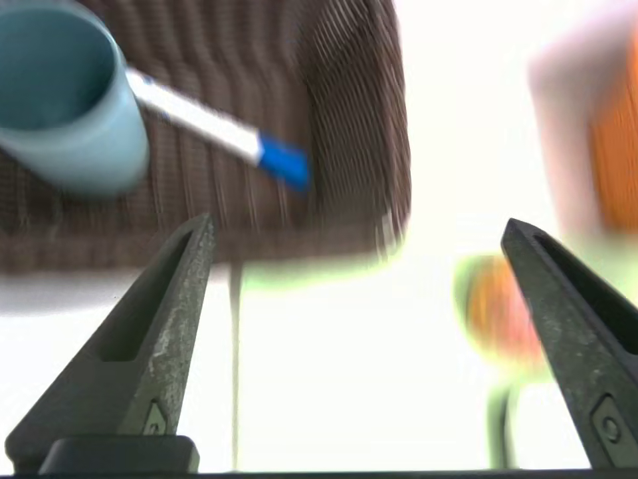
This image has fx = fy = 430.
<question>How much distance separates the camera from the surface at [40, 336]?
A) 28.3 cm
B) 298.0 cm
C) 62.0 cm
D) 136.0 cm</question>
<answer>A</answer>
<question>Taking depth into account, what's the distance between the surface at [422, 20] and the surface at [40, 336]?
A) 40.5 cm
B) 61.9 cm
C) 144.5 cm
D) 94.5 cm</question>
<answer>A</answer>
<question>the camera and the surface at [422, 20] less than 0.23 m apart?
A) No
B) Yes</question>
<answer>A</answer>
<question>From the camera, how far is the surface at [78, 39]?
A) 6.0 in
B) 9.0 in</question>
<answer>B</answer>
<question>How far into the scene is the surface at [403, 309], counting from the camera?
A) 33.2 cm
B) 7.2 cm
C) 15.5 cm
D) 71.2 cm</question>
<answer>A</answer>
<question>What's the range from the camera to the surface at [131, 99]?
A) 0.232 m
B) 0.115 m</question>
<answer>A</answer>
